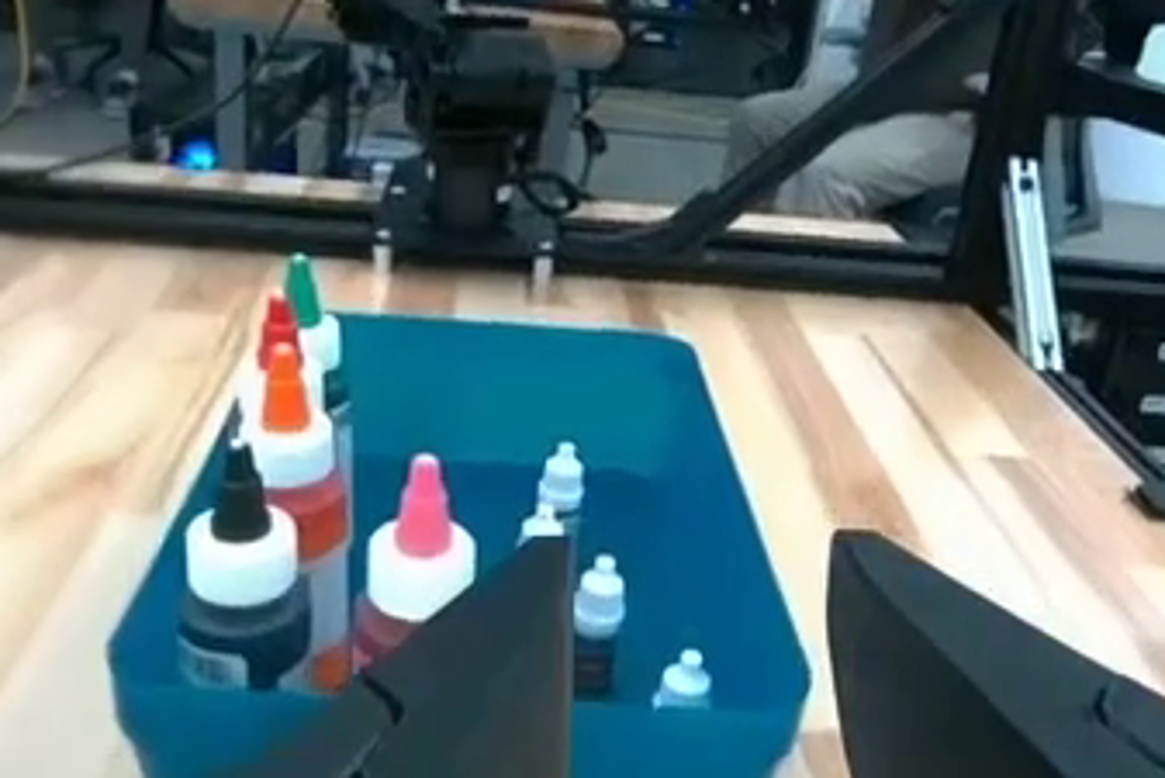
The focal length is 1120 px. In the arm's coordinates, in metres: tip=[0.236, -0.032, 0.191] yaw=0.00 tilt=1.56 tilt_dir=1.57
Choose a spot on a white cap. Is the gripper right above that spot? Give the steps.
White cap: at (236, 572)
Where the gripper would land: below the image
Error right in the image: about -0.093 m
Error up in the image: about 0.152 m
Image right, in the arm's axes = (cos(yaw), sin(yaw)) = (cos(0.00), sin(0.00)) = (1.000, 0.000)
Image up, in the arm's axes = (-sin(yaw), cos(yaw)) = (0.000, 1.000)
Move = error right * image right + error up * image up = -0.093 * (1.000, 0.000) + 0.152 * (0.000, 1.000) = (-0.093, 0.152) m
Target = tip + move = (0.236, -0.032) + (-0.093, 0.152) = (0.143, 0.120) m
Distance to move = sqrt((-0.093)^2 + 0.152^2) = 0.178 m
Lined up (within 0.02 m)? 0.178 >= 0.02, so no
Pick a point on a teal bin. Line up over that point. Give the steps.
Teal bin: at (475, 389)
Where the gripper would land: below the image
Error right in the image: about -0.057 m
Error up in the image: about 0.393 m
Image right, in the arm's axes = (cos(yaw), sin(yaw)) = (cos(0.00), sin(0.00)) = (1.000, 0.000)
Image up, in the arm's axes = (-sin(yaw), cos(yaw)) = (0.000, 1.000)
Move = error right * image right + error up * image up = -0.057 * (1.000, 0.000) + 0.393 * (0.000, 1.000) = (-0.057, 0.393) m
Target = tip + move = (0.236, -0.032) + (-0.057, 0.393) = (0.179, 0.361) m
Distance to move = sqrt((-0.057)^2 + 0.393^2) = 0.397 m
Lined up to begin with (within 0.02 m)? 0.397 >= 0.02, so no
